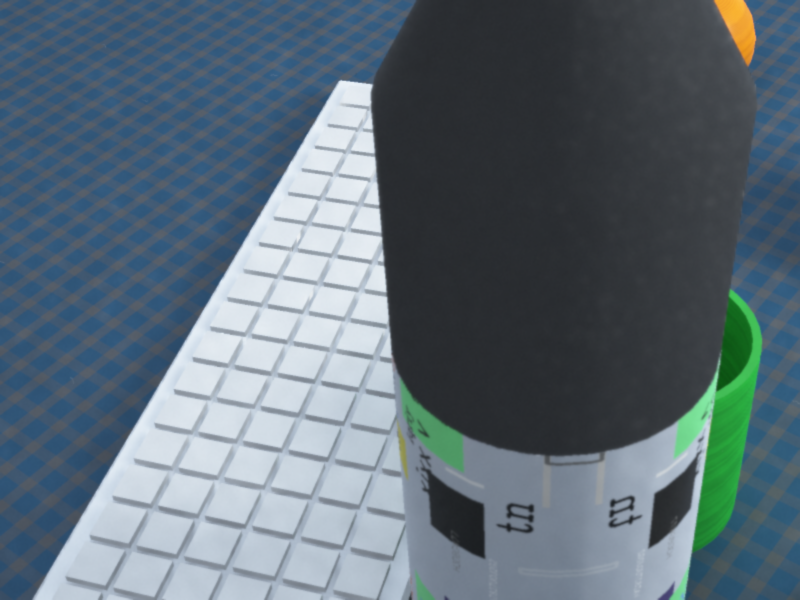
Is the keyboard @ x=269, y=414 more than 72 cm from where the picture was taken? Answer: No
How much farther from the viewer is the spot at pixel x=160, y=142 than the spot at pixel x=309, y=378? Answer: 15.7 cm
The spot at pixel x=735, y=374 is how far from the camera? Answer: 48.8 cm
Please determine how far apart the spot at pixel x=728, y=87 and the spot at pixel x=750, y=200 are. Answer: 36.7 cm
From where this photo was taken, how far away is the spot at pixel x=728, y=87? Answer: 28.8 cm
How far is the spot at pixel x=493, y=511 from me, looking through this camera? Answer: 35.0 cm
